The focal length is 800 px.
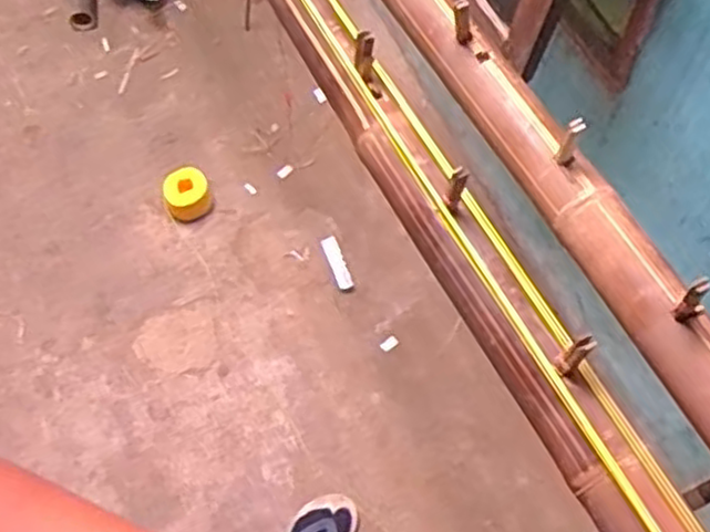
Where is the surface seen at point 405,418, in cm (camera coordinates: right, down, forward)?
(10.2, 30.7, 161.9)

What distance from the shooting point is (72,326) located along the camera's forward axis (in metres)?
1.664

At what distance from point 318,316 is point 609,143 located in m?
0.723

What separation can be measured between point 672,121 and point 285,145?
1017 mm

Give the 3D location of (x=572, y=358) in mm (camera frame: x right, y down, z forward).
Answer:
(181, 78, 676)

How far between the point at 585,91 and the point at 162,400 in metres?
0.979

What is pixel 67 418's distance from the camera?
1586 millimetres

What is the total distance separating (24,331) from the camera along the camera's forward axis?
5.353 feet

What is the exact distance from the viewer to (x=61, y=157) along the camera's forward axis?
73.46 inches

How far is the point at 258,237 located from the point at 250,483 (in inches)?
21.83

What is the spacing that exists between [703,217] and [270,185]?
1.026 m

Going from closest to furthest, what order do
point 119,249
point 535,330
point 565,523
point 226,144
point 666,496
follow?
point 666,496 → point 535,330 → point 565,523 → point 119,249 → point 226,144

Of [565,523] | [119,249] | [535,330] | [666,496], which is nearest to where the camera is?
[666,496]

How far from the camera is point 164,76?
1.993m

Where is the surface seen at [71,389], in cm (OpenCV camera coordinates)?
(-56.9, 24.9, 160.0)

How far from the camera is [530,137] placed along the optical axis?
827mm

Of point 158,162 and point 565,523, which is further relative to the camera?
point 158,162

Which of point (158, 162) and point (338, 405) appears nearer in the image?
point (338, 405)

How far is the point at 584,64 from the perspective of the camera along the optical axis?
1.325 metres

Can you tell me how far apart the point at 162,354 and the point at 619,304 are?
3.704 feet

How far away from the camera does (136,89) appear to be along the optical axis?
1976mm

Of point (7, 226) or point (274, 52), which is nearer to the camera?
point (7, 226)

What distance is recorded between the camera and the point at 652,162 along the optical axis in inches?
47.41
